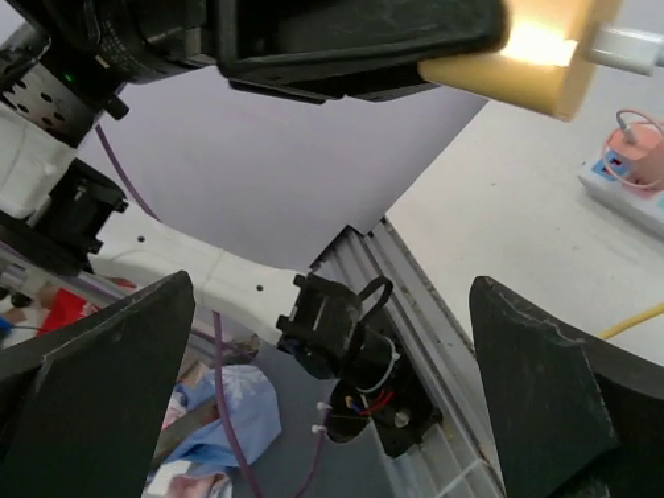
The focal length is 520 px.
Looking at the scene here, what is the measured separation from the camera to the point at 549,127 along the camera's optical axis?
0.597 m

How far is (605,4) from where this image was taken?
0.122 meters

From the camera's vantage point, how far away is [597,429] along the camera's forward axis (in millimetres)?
73

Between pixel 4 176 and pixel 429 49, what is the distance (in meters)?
0.315

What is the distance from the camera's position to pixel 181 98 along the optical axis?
0.702 metres

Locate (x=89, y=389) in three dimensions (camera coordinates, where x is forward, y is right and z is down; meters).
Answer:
(0.096, -0.044, 0.025)

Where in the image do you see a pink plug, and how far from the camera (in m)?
(636, 159), 0.381 m

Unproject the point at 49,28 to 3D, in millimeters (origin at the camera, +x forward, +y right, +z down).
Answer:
(246, -135, -105)

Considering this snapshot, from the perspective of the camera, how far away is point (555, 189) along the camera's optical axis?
53.6cm

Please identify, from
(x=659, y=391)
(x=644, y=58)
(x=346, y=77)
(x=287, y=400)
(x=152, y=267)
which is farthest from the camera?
(x=287, y=400)

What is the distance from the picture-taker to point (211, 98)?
0.708 metres

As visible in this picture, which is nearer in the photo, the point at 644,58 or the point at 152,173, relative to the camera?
the point at 644,58

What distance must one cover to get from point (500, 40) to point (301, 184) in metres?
0.669

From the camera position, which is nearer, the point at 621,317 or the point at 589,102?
the point at 621,317

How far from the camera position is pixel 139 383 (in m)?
0.118

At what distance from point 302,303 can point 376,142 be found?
36.7cm

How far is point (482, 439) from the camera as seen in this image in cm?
44.9

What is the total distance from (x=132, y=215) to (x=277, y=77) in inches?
14.14
